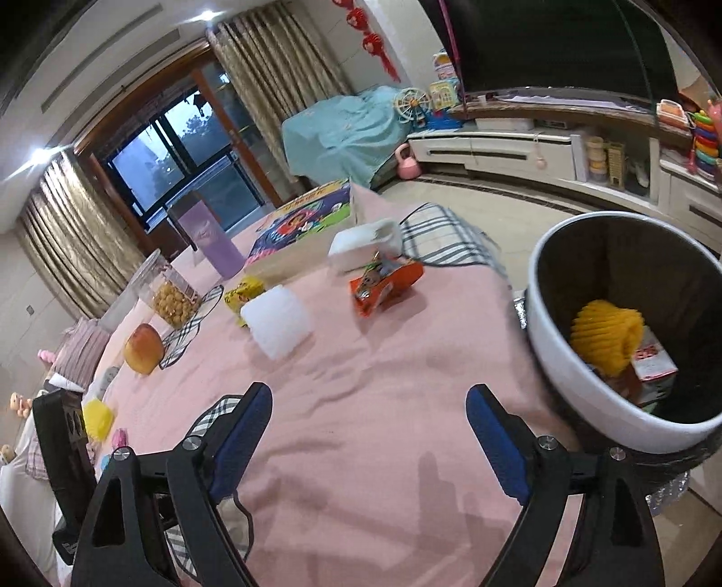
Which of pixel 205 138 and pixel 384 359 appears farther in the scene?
pixel 205 138

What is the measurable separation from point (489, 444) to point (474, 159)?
1595 millimetres

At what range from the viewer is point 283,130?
2.007 metres

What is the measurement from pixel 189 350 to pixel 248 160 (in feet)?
8.425

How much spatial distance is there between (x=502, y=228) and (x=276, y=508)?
4.006 feet

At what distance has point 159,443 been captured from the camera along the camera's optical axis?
0.839 feet

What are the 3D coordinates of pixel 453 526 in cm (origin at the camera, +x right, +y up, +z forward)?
(4.6, -11.5, 11.0)

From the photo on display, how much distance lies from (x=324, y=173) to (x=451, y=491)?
7.027 feet

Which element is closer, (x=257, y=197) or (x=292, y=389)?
(x=292, y=389)

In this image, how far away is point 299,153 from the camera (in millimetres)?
2009

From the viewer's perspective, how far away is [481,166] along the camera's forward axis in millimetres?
1290

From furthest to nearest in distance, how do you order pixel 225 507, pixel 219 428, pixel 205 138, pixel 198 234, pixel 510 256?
pixel 205 138, pixel 510 256, pixel 198 234, pixel 225 507, pixel 219 428

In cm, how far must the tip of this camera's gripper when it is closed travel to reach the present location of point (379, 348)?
9.7

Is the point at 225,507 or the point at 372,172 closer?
the point at 225,507

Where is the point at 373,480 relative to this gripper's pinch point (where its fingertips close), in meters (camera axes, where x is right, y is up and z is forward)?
(0.003, -0.069, 0.021)

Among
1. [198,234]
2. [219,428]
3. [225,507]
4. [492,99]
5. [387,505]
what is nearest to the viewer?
[219,428]

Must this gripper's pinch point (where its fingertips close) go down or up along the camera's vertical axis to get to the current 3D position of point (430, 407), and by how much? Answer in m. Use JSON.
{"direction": "down", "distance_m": 0.027}

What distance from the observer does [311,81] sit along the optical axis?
6.442 feet

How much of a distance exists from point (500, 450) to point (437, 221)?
29.5cm

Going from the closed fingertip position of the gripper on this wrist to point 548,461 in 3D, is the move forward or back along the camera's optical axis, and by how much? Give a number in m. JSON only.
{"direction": "back", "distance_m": 0.070}

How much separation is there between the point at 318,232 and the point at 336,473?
28.4 centimetres

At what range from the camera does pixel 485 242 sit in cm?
29.8

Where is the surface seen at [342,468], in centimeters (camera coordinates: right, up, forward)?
(-1.6, -10.5, 16.4)

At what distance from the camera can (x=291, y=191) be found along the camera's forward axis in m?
2.565

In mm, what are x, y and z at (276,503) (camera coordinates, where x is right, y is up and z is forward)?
(-66, -141, 159)

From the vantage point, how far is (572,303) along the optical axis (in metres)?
0.213

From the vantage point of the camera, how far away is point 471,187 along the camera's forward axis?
1402 millimetres
